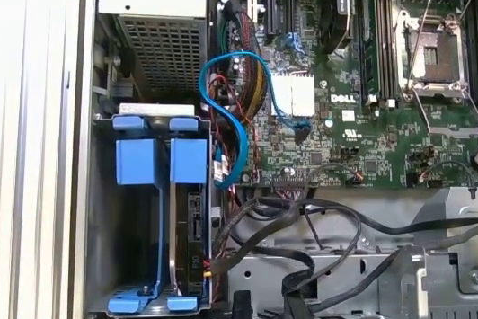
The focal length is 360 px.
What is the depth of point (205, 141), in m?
0.211
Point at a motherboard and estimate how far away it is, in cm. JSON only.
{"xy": [402, 97], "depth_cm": 37.2}
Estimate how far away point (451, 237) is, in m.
0.241
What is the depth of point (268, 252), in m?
0.266
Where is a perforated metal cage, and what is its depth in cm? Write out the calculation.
Location: (170, 46)
Opposite edges: (135, 53), (206, 56)
Span in the image = sqrt((206 - 135)^2 + (56 - 53)^2) = 71 px
Physical span ≈ 5.0 cm
Distance = focal length * physical span / span in the image = 360 * 5.0 / 71 = 25.4 cm
